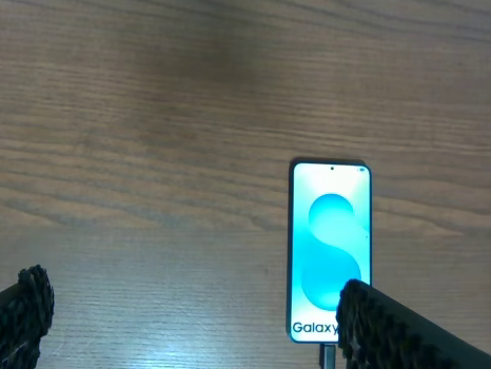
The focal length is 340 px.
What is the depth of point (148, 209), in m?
0.296
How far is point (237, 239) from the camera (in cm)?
30.2
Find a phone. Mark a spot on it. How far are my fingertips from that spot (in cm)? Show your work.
Where the fingertips would meet: at (191, 300), depth ≈ 9.5 cm
Phone: at (330, 182), depth ≈ 30.6 cm
Forward = object depth − fingertip depth = 30.6 − 9.5 = 21.1 cm
Right of the fingertips ≈ 12.2 cm
Down from the fingertips ≈ -3.1 cm
Distance = √(forward² + right² + down²) = √(21.1² + 12.2² + (-3.1)²) = 24.6 cm
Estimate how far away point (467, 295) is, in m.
0.319
